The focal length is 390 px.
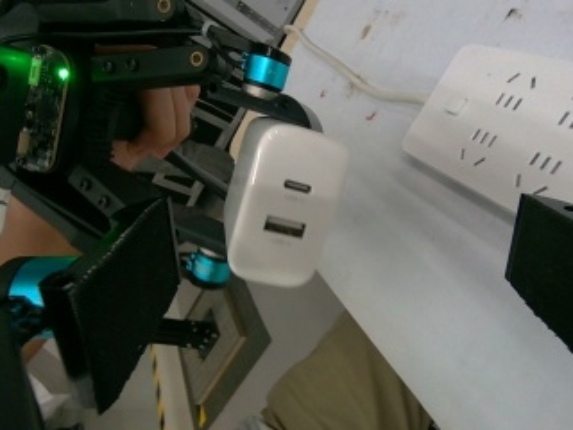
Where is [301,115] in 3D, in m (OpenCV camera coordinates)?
(0.005, -0.035, 0.135)

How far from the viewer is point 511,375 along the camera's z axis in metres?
0.211

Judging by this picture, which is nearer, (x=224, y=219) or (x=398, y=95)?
(x=224, y=219)

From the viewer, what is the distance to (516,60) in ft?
0.762

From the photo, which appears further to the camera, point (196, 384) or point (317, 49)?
point (196, 384)

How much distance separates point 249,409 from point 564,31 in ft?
5.036

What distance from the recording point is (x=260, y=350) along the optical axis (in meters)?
1.526

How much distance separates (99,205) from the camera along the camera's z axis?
156 millimetres

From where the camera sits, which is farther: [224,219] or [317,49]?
[317,49]

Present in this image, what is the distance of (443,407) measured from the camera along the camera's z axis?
236mm

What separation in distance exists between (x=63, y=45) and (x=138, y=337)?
0.125m

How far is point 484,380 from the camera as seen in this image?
22.1 centimetres

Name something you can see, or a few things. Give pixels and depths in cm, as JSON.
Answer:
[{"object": "charger", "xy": [283, 201], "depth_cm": 11.4}, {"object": "strip", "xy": [554, 117], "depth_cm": 20.5}]

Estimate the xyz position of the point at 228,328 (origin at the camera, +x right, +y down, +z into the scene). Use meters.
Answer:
(-0.257, 0.508, 1.751)

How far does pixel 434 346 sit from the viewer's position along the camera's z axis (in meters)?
0.252

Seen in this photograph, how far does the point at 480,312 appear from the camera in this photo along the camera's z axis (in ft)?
0.768

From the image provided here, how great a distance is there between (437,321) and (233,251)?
190mm

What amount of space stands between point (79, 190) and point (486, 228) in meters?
0.230
